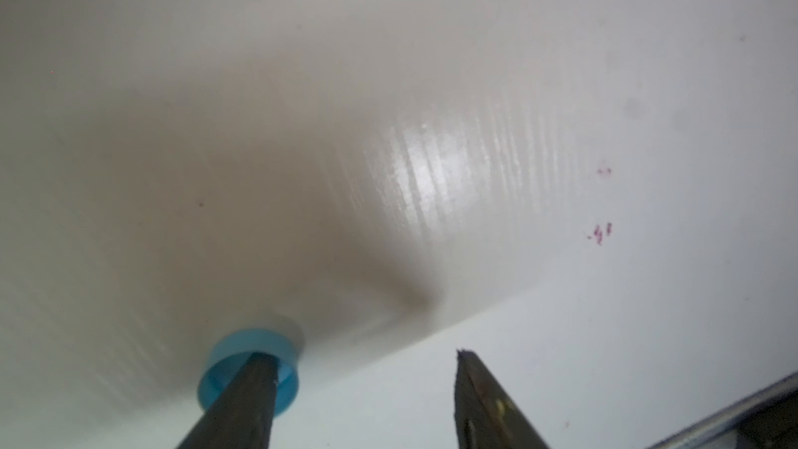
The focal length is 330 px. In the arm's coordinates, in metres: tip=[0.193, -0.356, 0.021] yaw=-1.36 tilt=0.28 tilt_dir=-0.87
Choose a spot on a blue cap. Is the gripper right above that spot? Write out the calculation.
Blue cap: pixel (249, 340)
Where the gripper would land: (358, 350)
Error right in the picture ~ -0.030 m
Error up in the picture ~ 0.011 m
Picture right, in the arm's axes = (cos(yaw), sin(yaw)) = (cos(-1.36), sin(-1.36)) = (0.209, -0.978)
Picture up, in the arm's axes = (-sin(yaw), cos(yaw)) = (0.978, 0.209)
Move = error right * picture right + error up * picture up = -0.030 * (0.209, -0.978) + 0.011 * (0.978, 0.209) = (0.004, 0.032) m
New position = tip + move = (0.193, -0.356) + (0.004, 0.032) = (0.197, -0.324) m
Length of the move = sqrt(0.004**2 + 0.032**2) = 0.032 m
Lined up (within 0.02 m)? 0.032 >= 0.02, so no
